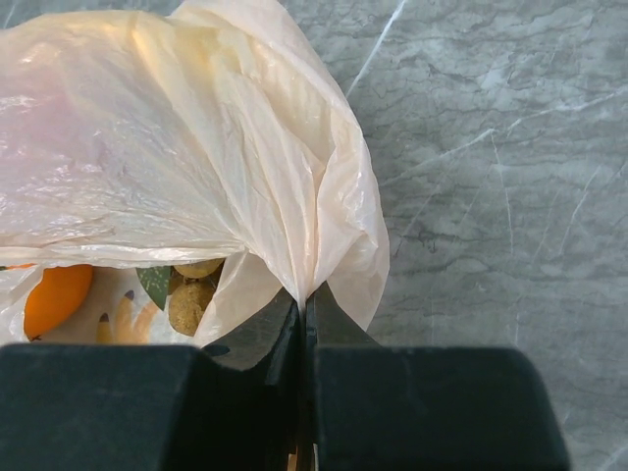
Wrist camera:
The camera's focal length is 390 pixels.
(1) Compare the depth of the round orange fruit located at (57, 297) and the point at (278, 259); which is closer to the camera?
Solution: That's the point at (278, 259).
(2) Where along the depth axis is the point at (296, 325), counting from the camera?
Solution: About 9.7cm.
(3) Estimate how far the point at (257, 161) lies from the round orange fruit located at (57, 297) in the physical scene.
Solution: 16.7cm or so.
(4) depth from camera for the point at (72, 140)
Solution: 17.0cm, roughly.
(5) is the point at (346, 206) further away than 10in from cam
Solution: no
